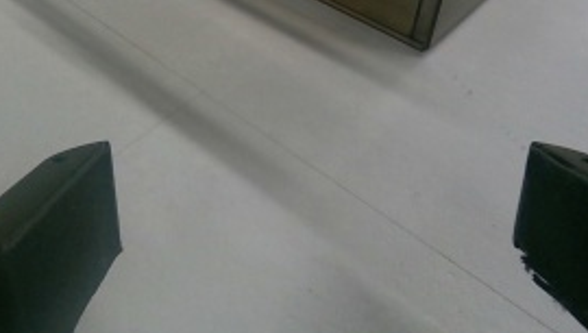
Please estimate how far the surface at 229,175 lies from the surface at 499,210. [inches] Digits only. 3.6
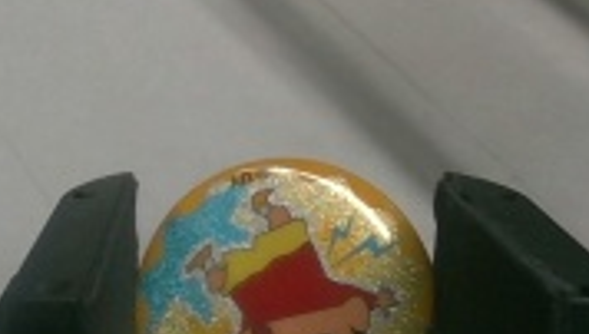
Please estimate how far the surface at 259,124 lies from the surface at 150,186. [inches] Digits only. 1.2
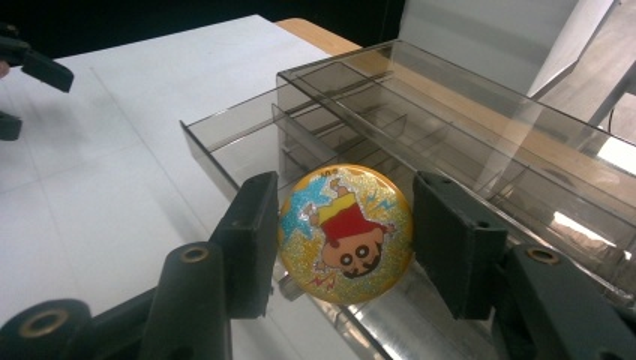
Please estimate how far the surface at 444,236 lies from the surface at 327,33. [inches] Digits only. 23.4
